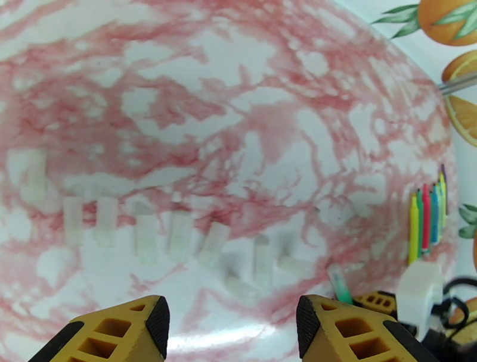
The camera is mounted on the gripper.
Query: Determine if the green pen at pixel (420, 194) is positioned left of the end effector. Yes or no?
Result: No.
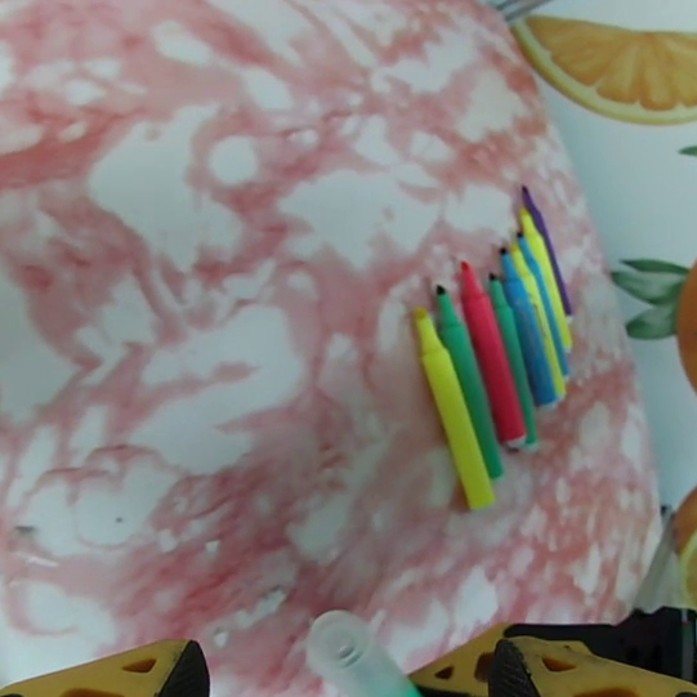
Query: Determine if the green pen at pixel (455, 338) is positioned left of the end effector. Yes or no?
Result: No.
